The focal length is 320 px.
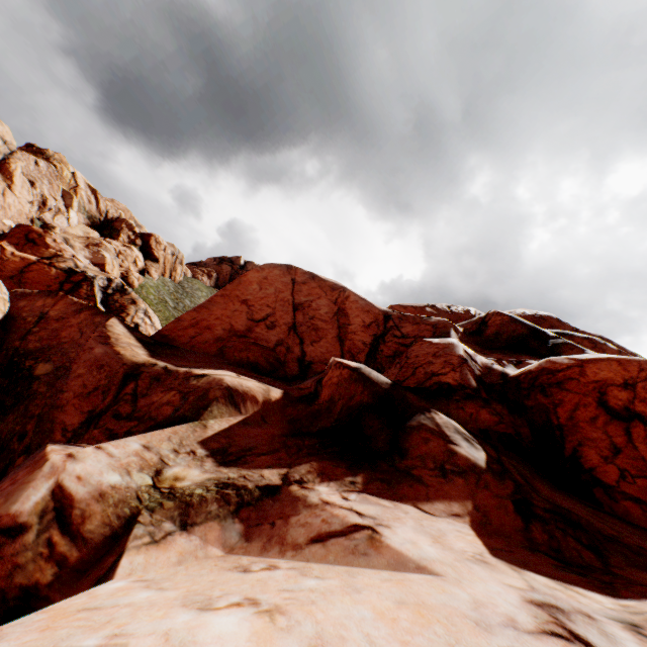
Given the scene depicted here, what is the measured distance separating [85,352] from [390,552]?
554 inches

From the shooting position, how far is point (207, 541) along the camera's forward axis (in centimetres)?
646

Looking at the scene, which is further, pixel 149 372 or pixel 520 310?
pixel 520 310

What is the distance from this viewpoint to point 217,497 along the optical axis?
23.8ft

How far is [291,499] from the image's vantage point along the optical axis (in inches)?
296

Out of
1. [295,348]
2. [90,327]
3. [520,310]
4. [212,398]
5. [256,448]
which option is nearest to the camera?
[256,448]

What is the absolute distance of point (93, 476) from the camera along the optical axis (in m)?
6.59

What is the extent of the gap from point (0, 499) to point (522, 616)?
842 cm

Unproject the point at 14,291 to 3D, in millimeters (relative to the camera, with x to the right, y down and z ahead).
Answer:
(-17020, -1755, 17828)

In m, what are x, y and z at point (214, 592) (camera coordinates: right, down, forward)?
(-1.36, 3.37, 4.05)

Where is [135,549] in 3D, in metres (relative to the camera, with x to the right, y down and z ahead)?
(-3.26, 3.93, 5.62)

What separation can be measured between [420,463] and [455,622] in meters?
6.12

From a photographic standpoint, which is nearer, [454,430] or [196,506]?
[196,506]

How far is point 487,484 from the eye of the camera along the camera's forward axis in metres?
8.55

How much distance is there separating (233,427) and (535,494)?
895cm

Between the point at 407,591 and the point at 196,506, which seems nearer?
the point at 407,591

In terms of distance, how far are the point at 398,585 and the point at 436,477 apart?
5.10m

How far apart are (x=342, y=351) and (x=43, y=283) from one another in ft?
62.6

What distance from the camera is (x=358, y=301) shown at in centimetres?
2336

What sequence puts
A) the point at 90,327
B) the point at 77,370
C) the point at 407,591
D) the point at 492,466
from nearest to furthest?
the point at 407,591 < the point at 492,466 < the point at 77,370 < the point at 90,327

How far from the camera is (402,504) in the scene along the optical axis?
7770 mm

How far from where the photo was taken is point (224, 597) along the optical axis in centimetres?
381

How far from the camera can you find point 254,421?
1182 centimetres
